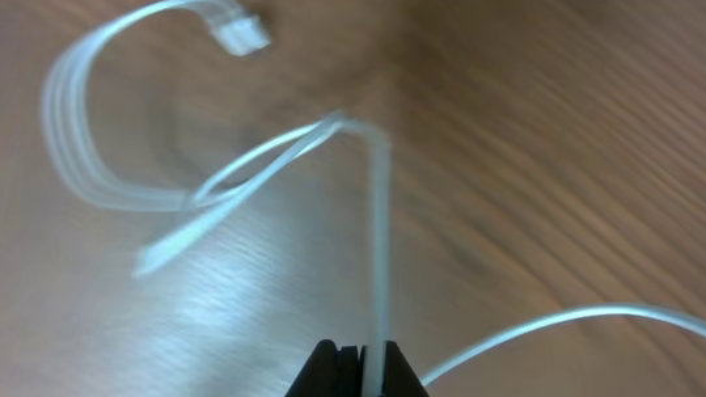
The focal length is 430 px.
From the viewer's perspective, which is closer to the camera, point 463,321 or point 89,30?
point 89,30

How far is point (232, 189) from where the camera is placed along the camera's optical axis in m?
0.226

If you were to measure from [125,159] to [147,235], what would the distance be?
0.136 ft

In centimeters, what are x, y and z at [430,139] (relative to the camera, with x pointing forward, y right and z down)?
(22.4, 4.1, -3.1)

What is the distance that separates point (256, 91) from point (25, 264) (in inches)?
6.23

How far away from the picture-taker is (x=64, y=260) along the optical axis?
23.1 cm

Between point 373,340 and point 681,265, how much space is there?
187mm

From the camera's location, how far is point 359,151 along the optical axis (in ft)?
0.736

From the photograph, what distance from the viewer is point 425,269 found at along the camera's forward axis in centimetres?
23.7

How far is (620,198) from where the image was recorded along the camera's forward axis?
23.2 centimetres

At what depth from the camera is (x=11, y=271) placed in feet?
0.758

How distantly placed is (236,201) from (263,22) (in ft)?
0.298

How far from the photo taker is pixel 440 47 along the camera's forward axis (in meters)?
0.216

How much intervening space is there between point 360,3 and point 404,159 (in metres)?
0.080

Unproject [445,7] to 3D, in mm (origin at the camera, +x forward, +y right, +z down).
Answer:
(213, 46, -95)

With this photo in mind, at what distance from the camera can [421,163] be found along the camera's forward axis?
0.226 meters

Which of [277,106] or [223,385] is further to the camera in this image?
[223,385]

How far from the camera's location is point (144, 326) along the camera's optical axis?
0.783ft

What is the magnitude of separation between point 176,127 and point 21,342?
6.08 inches

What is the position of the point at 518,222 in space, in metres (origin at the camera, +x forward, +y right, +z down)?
(0.233, 0.091, 0.013)

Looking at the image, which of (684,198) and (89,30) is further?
(684,198)
